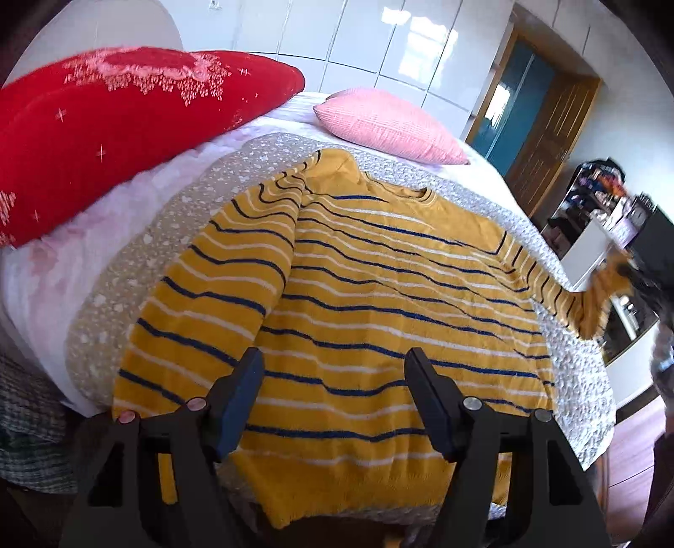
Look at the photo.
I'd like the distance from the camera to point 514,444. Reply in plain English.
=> The camera sees point 514,444 at a depth of 59 millimetres.
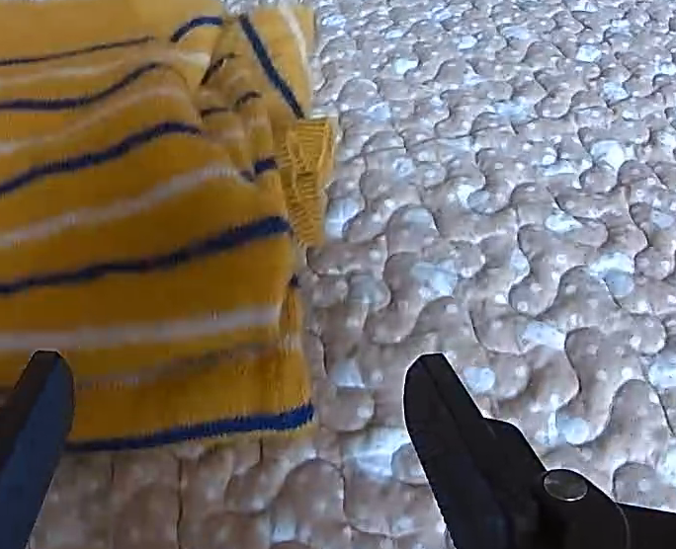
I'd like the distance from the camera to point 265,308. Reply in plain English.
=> The camera sees point 265,308 at a depth of 152 millimetres.
